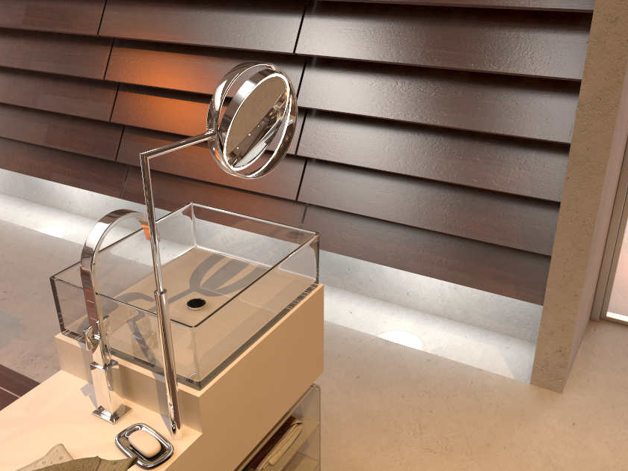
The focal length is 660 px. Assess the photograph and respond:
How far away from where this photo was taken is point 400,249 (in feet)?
8.20

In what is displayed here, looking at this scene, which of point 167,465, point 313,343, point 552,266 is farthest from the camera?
point 552,266

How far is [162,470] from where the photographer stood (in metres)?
1.04

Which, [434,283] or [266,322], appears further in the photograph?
[434,283]

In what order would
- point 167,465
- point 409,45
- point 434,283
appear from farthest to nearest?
point 434,283, point 409,45, point 167,465

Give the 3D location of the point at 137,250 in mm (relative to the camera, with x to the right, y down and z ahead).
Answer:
(-370, 31, 1378)

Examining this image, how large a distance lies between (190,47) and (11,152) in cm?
142

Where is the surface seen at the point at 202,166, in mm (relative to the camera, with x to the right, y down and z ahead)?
(-479, -296, 2825)

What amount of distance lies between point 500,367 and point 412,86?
1040mm

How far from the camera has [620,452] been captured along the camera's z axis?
1.92m

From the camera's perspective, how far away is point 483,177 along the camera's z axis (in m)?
2.21

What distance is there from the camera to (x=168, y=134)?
2.93 m

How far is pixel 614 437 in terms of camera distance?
78.0 inches

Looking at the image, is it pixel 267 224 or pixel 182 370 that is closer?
pixel 182 370

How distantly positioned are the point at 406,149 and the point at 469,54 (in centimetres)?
40

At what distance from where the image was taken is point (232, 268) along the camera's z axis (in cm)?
145

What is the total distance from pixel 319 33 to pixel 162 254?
120cm

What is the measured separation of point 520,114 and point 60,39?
6.96ft

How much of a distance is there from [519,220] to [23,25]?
7.75 feet

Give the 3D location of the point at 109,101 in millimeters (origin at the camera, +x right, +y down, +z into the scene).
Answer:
(-930, -610, 2979)

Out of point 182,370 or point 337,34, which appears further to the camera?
point 337,34

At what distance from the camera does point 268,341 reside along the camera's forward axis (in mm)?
1255

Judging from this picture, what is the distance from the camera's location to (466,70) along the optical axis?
210cm
